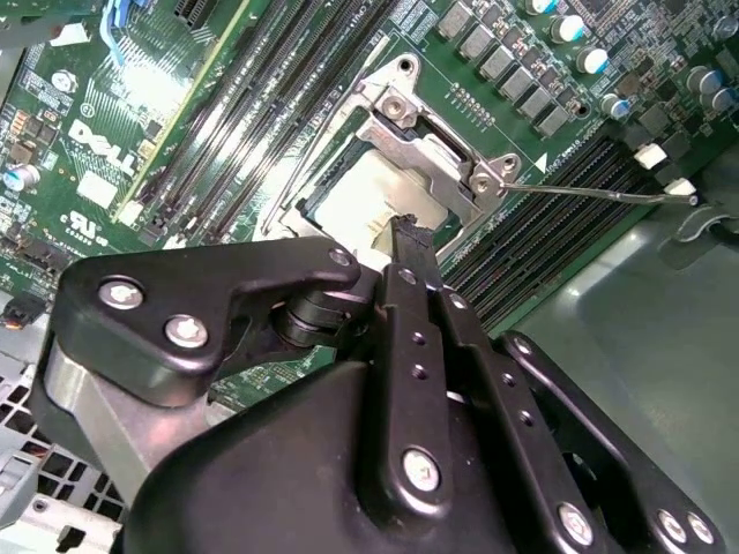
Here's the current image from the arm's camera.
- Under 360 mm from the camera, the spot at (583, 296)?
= Yes
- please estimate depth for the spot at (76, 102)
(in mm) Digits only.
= 167
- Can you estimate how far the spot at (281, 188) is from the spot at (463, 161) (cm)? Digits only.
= 7.3
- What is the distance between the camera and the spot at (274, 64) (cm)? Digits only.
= 16.0
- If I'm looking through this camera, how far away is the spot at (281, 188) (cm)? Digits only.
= 18.3
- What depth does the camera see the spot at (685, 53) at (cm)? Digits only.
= 16.3
